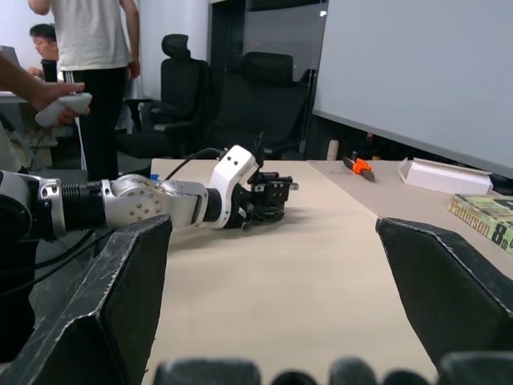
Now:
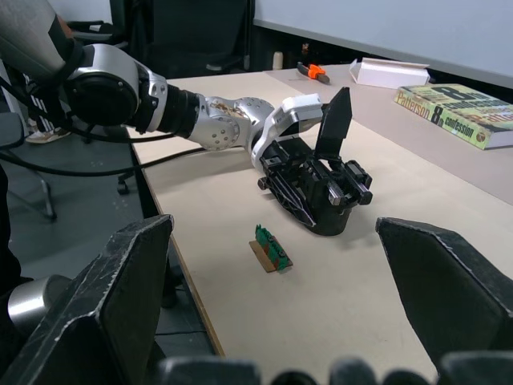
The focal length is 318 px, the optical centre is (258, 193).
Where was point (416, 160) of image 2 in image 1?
hidden
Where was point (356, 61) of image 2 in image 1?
[406, 159]
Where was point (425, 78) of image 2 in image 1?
[486, 186]
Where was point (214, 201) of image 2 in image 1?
[194, 310]
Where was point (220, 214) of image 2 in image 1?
[193, 330]
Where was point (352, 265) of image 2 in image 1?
out of view
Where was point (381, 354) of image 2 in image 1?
out of view
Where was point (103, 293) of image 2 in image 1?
on the gripper
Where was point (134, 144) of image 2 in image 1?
hidden
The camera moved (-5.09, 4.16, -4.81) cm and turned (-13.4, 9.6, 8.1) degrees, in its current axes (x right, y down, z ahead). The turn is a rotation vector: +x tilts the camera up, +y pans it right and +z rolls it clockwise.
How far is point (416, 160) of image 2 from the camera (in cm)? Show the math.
Match in image 1: hidden, so can't triangulate
Depth ≈ 45.5 cm
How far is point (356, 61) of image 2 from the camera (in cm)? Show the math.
Match in image 1: (406, 159)
Lens distortion: small
Without the rotation = (406, 159) rotated by (13.4, -9.6, -8.1) degrees = (341, 68)
Disparity in x = 341 - 356 = -15 px
Pixels from centre = 341 - 258 = 83 px
Depth = (focal length × move right - pixels from centre × move ahead) / disparity = (318 × (-5.09) - 83 × (-4.81)) / (-15) = (-1618.62 - (-399.23)) / (-15) = -1219.39 / (-15) = 81.3 cm
